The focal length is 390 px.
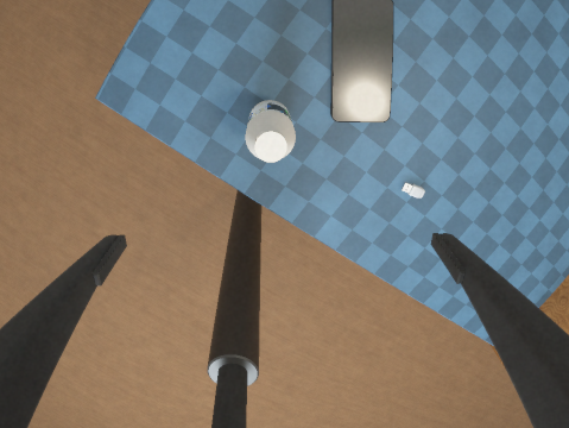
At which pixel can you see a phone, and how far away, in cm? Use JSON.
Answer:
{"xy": [361, 57], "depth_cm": 43.5}

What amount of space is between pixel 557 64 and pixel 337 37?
345 millimetres

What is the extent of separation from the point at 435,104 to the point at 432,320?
1509mm

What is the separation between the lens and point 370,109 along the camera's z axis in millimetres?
463

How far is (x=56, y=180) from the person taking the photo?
1.35m

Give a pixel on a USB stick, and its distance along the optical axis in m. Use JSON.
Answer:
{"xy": [413, 189], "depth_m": 0.510}

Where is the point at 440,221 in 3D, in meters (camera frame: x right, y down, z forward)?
(0.230, 0.013, 0.544)

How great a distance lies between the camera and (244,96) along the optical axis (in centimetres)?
45.8

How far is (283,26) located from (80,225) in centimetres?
134.1

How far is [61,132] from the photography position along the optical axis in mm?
1273

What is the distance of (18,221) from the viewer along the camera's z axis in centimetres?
142.0

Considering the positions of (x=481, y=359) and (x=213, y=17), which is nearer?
(x=213, y=17)

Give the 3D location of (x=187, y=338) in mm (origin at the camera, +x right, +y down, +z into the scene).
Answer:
(-447, 578, 1701)

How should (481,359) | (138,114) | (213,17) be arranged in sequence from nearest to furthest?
1. (213,17)
2. (138,114)
3. (481,359)

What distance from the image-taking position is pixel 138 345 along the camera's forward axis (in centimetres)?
171.9

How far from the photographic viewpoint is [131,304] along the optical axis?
63.47 inches

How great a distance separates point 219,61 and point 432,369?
1.98 m

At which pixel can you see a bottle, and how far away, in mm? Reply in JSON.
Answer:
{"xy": [270, 131], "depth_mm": 351}

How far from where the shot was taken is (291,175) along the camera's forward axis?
0.50m
